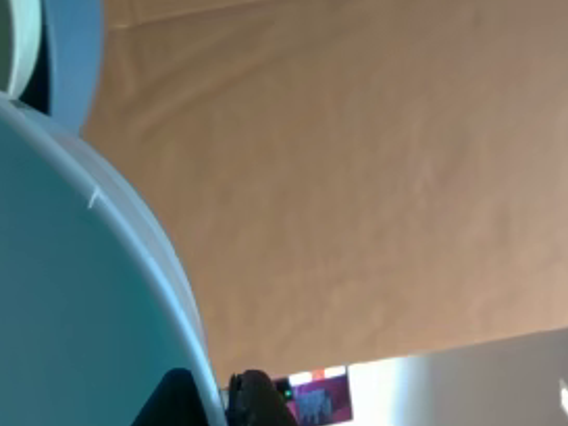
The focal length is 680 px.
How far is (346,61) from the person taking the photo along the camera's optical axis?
0.627 metres

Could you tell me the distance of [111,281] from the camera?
114mm

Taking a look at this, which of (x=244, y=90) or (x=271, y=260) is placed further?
(x=271, y=260)

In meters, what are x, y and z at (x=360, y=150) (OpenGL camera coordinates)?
(0.073, 0.061, -0.667)

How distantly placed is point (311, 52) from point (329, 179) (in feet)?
0.420

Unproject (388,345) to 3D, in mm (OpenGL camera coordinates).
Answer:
(112, -145, -771)

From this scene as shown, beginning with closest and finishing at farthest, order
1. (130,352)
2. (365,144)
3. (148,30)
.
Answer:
(130,352) < (148,30) < (365,144)

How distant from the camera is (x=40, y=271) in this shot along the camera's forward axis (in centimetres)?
11.7

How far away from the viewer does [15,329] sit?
122 millimetres

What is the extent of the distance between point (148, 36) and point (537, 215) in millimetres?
436

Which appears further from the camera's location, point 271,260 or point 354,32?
point 271,260

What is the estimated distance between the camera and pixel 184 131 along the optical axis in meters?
0.628

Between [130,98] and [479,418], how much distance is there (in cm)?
369.9

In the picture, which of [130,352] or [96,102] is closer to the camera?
[130,352]

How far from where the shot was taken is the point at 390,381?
3.691m

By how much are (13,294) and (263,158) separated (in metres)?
0.538

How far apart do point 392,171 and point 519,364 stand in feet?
11.161

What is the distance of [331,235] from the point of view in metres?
0.700

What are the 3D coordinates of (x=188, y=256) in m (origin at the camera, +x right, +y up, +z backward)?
(-0.098, -0.044, -0.682)

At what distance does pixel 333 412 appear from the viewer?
3148mm

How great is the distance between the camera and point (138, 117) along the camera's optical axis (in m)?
0.616

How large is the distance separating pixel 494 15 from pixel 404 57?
90 mm

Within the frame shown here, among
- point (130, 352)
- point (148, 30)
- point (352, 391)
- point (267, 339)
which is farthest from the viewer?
point (352, 391)
